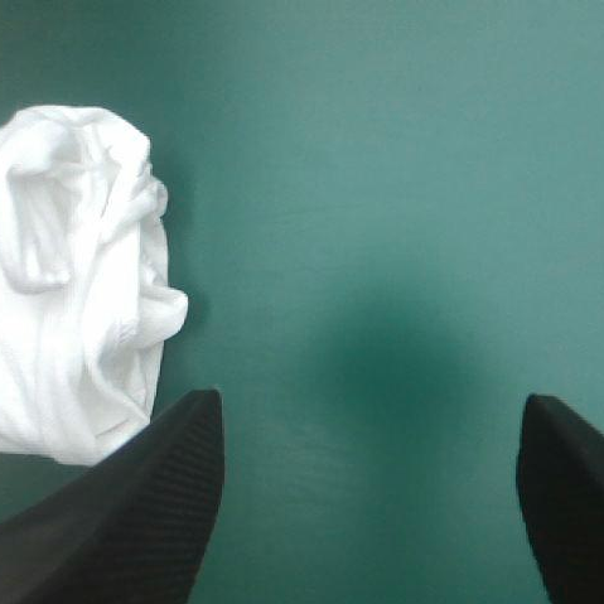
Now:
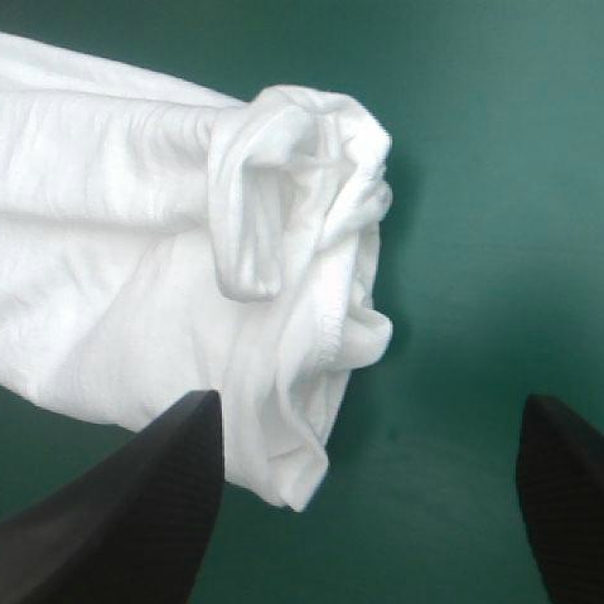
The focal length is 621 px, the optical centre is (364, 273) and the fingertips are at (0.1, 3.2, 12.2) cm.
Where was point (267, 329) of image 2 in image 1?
[66, 316]
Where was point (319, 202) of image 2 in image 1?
[93, 202]
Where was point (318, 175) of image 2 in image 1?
[86, 179]
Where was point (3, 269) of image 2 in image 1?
out of view
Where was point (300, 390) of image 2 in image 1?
[112, 366]
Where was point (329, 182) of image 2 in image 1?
[99, 183]
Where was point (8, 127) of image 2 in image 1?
out of view
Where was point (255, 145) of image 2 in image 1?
[15, 157]
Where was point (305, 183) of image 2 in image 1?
[75, 187]
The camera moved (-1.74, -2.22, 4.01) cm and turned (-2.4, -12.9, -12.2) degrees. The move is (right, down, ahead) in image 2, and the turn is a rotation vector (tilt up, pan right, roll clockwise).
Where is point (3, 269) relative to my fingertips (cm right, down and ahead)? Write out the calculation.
In image 1: out of view, so can't triangulate
Estimated depth: about 24.0 cm
Right of the camera: about -13.8 cm
Down from the camera: about -0.2 cm
From the fingertips = (right, down, depth) - fingertips = (-13.8, -0.2, 24.0) - (0.1, 3.2, 12.2) = (-13.9, -3.4, 11.8) cm
Between the fingers? no
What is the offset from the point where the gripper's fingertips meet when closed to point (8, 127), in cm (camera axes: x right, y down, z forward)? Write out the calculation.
In image 1: out of view, so can't triangulate
Estimated depth: about 24.2 cm
Right of the camera: about -13.7 cm
Down from the camera: about -5.6 cm
From the fingertips = (right, down, depth) - fingertips = (-13.7, -5.6, 24.2) - (0.1, 3.2, 12.2) = (-13.8, -8.8, 12.0) cm
Between the fingers? no
